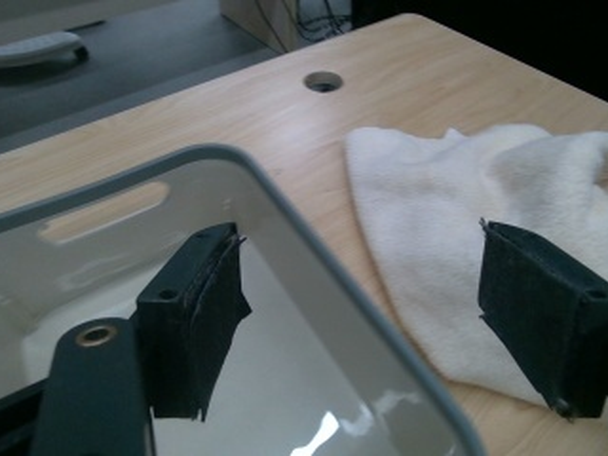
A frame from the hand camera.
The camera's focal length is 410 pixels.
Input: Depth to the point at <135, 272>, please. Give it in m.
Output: 0.320 m
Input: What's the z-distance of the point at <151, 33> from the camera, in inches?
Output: 73.0 in
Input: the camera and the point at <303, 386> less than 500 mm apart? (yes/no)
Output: yes
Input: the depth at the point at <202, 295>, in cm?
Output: 7.6 cm
